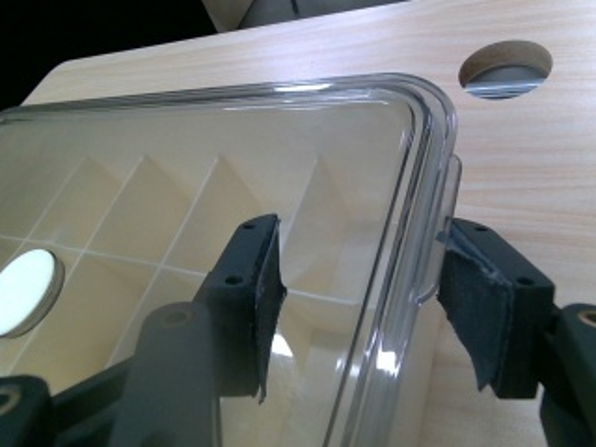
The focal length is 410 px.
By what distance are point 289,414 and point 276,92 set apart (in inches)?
5.40

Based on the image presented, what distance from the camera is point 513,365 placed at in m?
0.071

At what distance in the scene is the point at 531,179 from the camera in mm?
183

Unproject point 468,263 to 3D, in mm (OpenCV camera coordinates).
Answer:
(35, 8, 81)

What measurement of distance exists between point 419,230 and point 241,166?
5.20 inches

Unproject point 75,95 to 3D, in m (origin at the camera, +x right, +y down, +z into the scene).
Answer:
(-0.248, -0.143, 0.468)

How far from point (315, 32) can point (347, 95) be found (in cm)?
22.0

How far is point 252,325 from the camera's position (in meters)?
0.075

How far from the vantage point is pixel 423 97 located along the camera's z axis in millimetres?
115

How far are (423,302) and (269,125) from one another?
0.115 meters

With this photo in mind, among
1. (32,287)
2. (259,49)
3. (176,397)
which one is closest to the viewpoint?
(176,397)

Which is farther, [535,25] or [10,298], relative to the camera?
[535,25]

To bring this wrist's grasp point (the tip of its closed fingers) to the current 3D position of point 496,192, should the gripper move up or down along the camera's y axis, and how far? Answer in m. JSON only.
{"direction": "up", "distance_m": 0.021}

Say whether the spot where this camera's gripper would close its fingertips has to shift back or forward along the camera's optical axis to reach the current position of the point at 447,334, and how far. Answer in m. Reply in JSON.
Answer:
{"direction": "forward", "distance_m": 0.052}

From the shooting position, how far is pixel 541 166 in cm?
18.5

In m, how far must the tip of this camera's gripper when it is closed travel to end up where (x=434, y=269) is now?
0.028

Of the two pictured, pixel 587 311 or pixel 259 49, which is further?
pixel 259 49

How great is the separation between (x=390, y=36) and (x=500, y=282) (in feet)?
0.859

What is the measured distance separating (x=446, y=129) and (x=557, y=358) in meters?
0.063

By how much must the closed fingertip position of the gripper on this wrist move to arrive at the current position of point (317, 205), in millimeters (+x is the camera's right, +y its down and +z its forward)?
(-8, -14, 64)

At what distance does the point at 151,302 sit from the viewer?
0.182 m

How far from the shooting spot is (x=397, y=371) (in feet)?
0.258

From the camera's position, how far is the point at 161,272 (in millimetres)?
180

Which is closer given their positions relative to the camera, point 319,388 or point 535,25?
point 319,388

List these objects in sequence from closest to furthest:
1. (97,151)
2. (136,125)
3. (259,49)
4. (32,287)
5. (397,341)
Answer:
(397,341)
(32,287)
(136,125)
(97,151)
(259,49)

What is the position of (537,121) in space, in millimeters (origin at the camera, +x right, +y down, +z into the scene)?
(123, -52, 198)

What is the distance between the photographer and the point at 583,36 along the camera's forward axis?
214 mm
